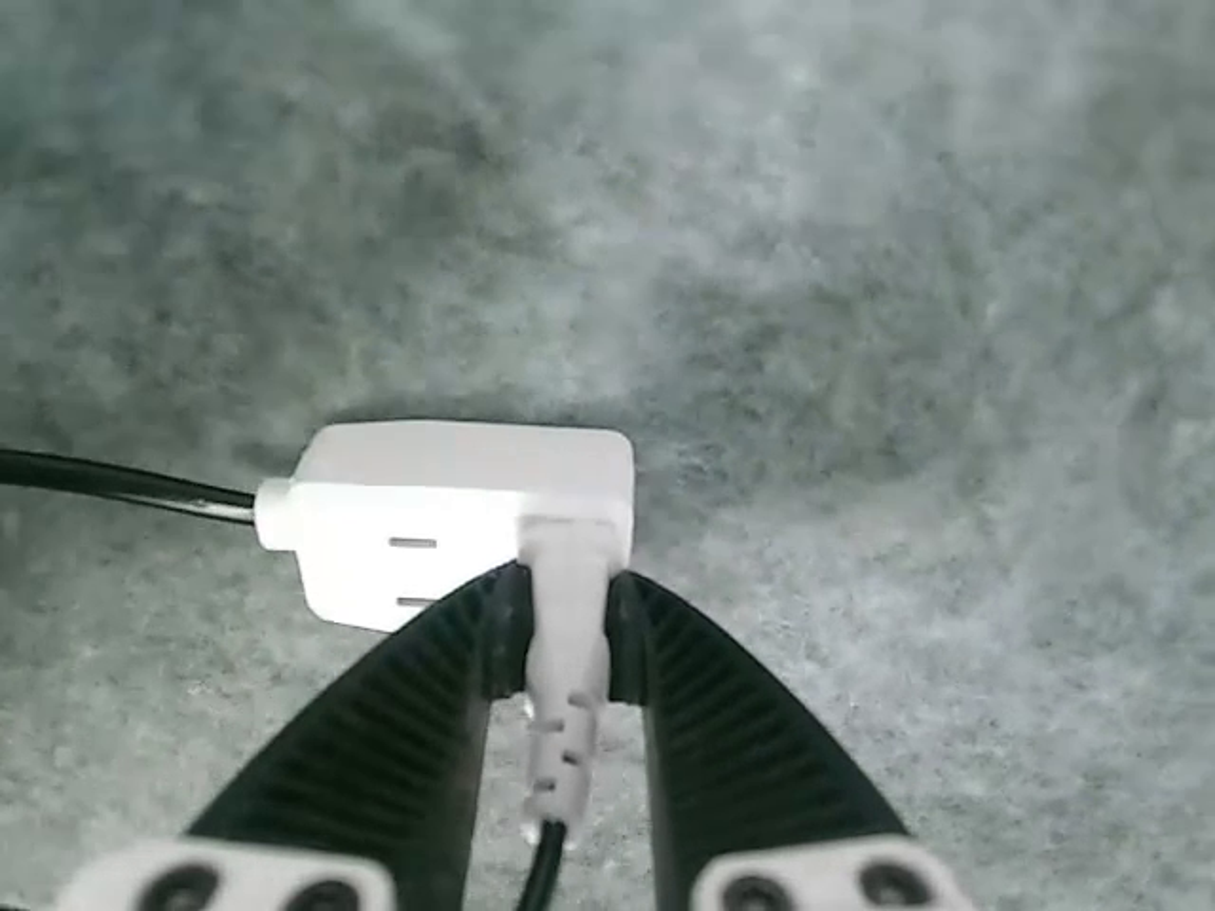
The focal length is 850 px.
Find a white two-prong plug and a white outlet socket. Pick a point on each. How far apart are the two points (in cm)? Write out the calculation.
White two-prong plug: at (566, 579), depth ~ 12.0 cm
White outlet socket: at (452, 509), depth ~ 12.5 cm
Gap in the image plane ~ 1.9 cm
Depth gap = 12.5 - 12.0 = 0.5 cm
Distance = sqrt(gap in the image plane**2 + depth gap**2) = sqrt(1.9**2 + 0.5**2) = 2.0 cm
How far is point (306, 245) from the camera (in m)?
0.118
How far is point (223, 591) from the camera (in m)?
0.155
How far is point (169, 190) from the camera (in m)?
0.115
